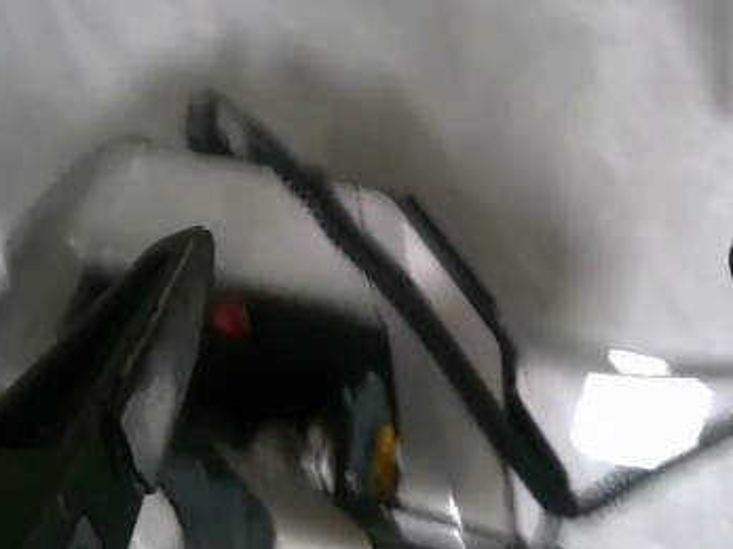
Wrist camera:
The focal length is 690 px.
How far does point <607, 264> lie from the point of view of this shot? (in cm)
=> 73.1 cm
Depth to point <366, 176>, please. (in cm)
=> 78.0 cm
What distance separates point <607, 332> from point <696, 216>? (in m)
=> 0.157 m
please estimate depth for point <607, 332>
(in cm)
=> 74.5 cm
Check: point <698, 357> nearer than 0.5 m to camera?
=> no
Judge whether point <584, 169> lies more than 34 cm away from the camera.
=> yes
